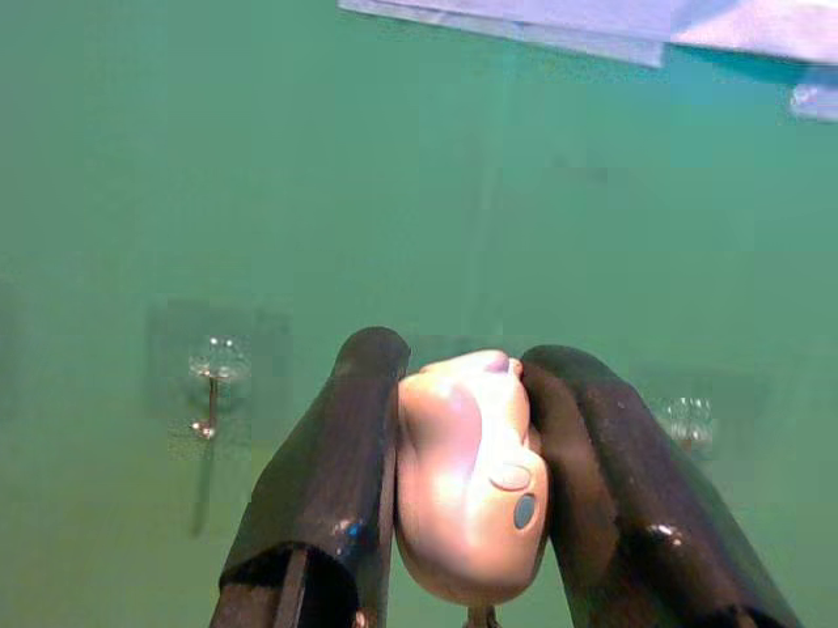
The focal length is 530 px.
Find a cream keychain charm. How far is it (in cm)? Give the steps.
Position in the image: (473, 470)
Edge pixels: (398, 489), (546, 489)
Apparent span = 546 - 398 = 148 px
Real span ≈ 2.0 cm
Depth = focal length * real span / apparent span = 530 * 2.0 / 148 = 7.2 cm
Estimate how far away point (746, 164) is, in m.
0.170
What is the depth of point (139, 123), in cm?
16.4
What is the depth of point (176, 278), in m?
0.177
